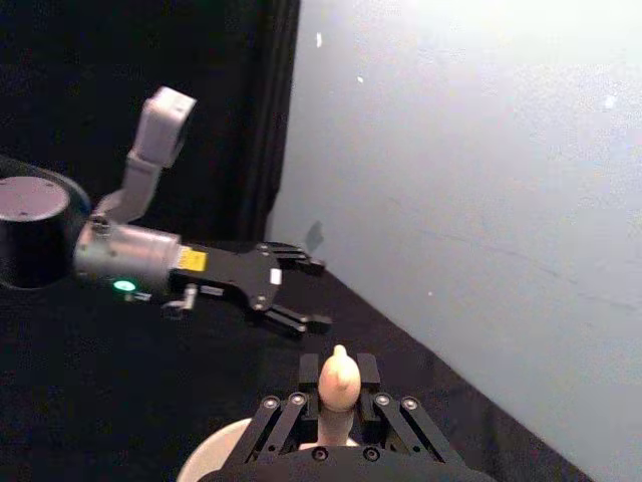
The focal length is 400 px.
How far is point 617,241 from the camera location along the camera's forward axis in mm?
383

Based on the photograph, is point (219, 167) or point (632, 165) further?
point (219, 167)

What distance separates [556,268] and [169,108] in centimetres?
41.7

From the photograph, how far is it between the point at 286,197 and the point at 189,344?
560 millimetres

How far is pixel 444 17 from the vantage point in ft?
1.851

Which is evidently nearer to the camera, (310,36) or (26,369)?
(26,369)

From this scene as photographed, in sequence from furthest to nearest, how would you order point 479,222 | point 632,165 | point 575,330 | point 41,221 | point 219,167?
point 219,167
point 479,222
point 575,330
point 632,165
point 41,221

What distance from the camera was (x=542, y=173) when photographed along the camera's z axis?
44.6 centimetres

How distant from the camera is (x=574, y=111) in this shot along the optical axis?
0.418 metres

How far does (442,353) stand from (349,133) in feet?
1.418

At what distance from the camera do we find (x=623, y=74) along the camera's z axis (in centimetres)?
38.0

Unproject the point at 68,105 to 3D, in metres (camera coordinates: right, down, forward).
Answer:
(-0.526, -0.285, 0.823)

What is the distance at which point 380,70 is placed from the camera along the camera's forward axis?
68.2 cm

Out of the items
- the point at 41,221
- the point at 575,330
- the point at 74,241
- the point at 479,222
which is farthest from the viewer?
the point at 479,222

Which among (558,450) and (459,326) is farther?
(459,326)

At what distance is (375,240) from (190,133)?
0.545 meters

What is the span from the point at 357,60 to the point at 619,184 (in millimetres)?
505

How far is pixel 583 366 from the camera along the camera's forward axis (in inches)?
16.06

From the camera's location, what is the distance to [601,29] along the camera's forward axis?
1.304ft

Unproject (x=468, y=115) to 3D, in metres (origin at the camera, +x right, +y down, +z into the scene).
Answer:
(0.202, -0.169, 0.530)

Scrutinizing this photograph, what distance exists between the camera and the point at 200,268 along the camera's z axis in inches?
13.86

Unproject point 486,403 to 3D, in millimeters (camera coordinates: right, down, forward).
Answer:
(201, 195, 472)

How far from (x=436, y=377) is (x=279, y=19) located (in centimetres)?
83.4
